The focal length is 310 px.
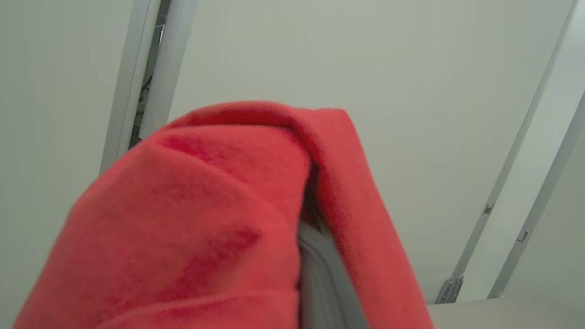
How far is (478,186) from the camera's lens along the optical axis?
987 mm

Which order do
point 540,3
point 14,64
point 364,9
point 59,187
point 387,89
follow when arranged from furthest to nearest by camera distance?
point 540,3 > point 387,89 > point 364,9 > point 59,187 > point 14,64

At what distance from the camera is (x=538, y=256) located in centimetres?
91.1

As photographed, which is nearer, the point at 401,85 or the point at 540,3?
the point at 401,85

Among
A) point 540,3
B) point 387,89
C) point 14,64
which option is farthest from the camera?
point 540,3

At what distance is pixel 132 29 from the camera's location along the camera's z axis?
0.41 m

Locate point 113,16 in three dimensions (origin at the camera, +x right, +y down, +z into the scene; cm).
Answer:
(-23.2, -19.1, 39.3)

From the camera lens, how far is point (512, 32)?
0.81 metres

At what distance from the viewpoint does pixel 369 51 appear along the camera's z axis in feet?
1.98

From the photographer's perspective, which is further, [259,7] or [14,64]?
[259,7]

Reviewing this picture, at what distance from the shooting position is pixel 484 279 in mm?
1041

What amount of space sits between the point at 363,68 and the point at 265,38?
8.39 inches

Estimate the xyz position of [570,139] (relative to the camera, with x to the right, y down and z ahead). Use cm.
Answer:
(80.7, -7.2, 88.5)

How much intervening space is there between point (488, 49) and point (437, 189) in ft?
1.26

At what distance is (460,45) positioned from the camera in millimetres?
723

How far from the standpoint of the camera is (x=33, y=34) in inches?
14.07

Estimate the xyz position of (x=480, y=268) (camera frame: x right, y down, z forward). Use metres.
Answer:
(0.645, 0.359, 1.057)

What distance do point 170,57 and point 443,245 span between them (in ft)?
3.19

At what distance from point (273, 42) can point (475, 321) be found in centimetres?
58.3

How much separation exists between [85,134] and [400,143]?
0.62 m

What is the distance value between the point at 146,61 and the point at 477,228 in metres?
1.13

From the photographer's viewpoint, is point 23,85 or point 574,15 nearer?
point 23,85

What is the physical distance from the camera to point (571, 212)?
33.63 inches
